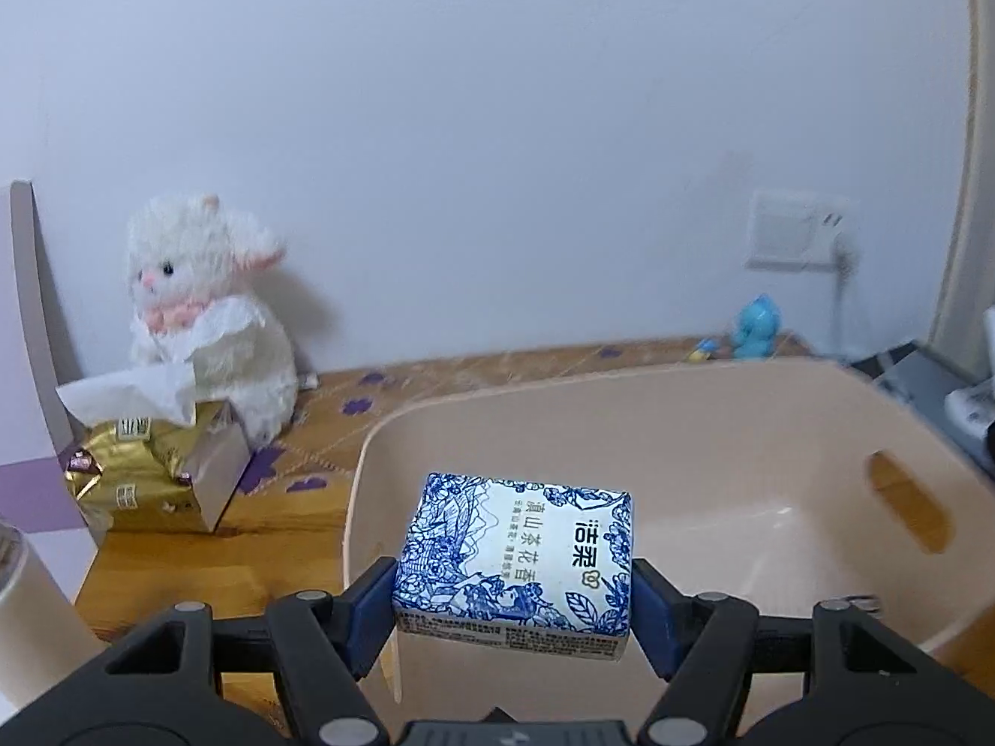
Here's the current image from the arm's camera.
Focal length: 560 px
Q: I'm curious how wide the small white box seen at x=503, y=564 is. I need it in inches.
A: 2.3 inches
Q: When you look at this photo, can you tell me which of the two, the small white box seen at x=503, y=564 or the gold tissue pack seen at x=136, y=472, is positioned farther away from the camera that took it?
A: the gold tissue pack
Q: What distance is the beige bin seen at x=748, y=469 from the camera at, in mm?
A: 350 millimetres
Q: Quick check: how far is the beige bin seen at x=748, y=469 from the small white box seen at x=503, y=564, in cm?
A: 26.3 centimetres
